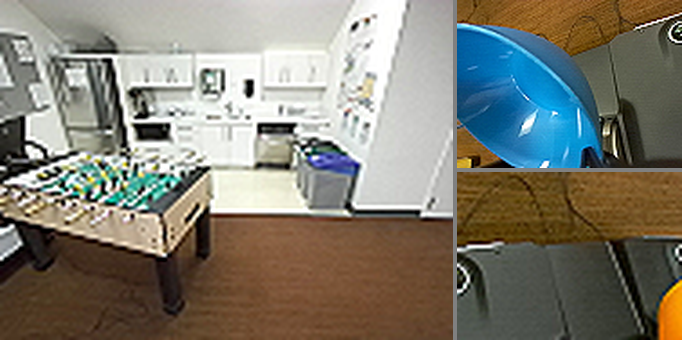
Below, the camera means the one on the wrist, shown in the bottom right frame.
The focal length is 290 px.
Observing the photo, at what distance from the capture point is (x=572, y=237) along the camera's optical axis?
79.3 cm

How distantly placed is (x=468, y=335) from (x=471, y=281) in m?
0.088

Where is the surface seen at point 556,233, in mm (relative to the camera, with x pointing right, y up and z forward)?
(-30, 59, 785)

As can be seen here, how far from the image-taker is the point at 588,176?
88.2cm

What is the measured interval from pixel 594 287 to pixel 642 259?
0.455 ft

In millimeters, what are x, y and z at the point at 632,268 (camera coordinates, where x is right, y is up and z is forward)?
(146, -29, 650)

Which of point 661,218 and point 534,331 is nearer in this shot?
point 534,331

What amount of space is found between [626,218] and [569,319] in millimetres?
394

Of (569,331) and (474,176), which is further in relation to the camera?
(474,176)

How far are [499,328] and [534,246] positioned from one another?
0.547 ft

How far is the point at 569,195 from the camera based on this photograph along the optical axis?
2.791ft

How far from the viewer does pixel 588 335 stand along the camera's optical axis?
57.5 centimetres

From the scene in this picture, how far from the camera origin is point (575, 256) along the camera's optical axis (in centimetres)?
67.1

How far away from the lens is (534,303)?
1.754 ft

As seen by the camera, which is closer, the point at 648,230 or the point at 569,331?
the point at 569,331

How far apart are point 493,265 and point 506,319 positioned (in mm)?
98

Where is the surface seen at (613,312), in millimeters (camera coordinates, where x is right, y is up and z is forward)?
(97, -125, 617)

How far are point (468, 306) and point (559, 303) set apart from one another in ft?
0.553

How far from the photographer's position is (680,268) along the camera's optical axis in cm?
70.3

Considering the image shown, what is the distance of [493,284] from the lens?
52.8cm

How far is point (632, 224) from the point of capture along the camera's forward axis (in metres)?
0.845
